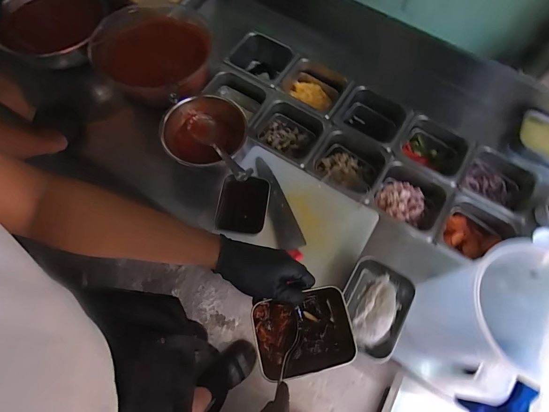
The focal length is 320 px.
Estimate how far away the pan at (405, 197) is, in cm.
79.3
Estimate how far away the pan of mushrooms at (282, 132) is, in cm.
85.7
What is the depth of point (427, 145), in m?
0.812
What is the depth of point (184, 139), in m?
0.703
